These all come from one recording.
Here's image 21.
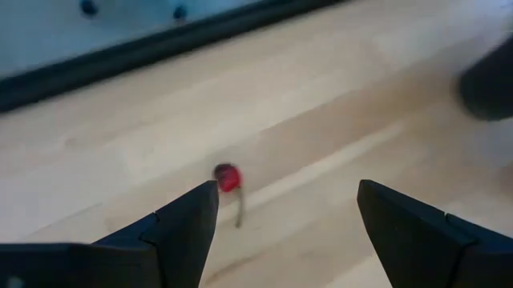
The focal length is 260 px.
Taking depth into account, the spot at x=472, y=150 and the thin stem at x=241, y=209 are 25.8 cm apart.
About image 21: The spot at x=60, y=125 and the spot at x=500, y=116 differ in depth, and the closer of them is the spot at x=60, y=125.
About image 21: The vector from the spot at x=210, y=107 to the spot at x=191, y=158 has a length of 5.2 cm.
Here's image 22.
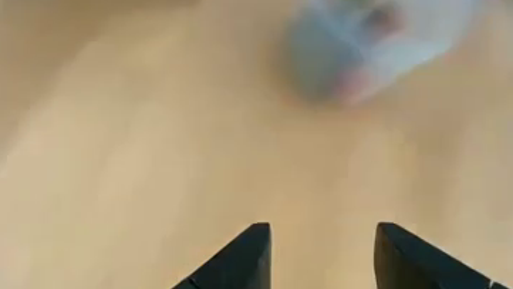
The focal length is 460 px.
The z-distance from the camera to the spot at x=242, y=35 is 34.9 cm.
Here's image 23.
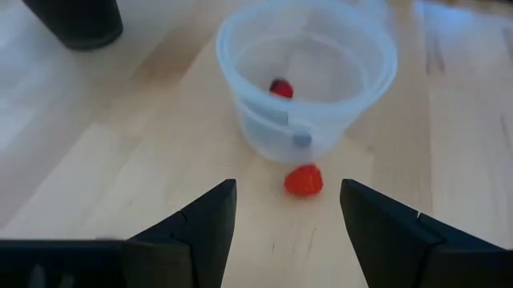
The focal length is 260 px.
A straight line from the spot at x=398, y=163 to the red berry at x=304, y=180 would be 9.3 cm long.
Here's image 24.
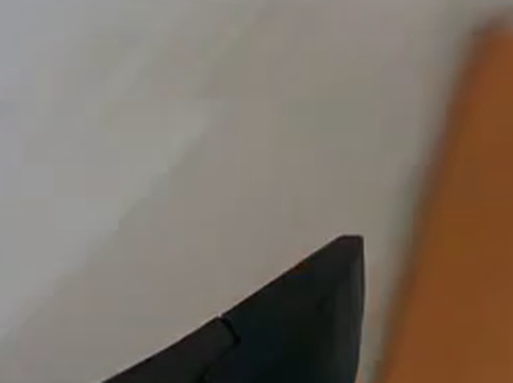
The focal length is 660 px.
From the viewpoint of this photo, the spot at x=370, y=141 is 22.6 cm away.
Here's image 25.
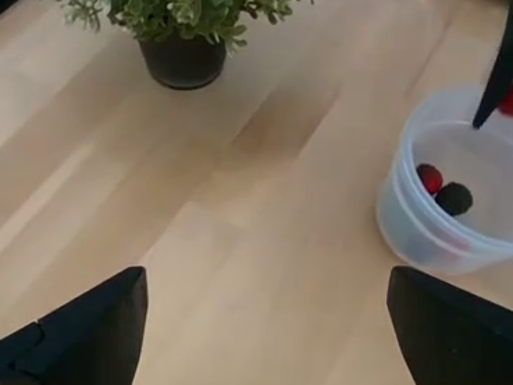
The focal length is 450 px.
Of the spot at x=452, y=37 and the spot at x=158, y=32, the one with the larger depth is the spot at x=452, y=37.
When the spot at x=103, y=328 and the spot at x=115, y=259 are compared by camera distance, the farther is the spot at x=115, y=259.
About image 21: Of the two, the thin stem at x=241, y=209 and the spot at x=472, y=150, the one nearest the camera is the thin stem at x=241, y=209.
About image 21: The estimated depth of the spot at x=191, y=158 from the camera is 22.5 cm.
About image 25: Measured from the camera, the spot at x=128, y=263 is 29.2 cm away.
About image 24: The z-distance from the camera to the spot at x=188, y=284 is 23.4 cm.
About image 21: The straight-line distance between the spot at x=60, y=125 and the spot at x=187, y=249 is 20.3 cm.
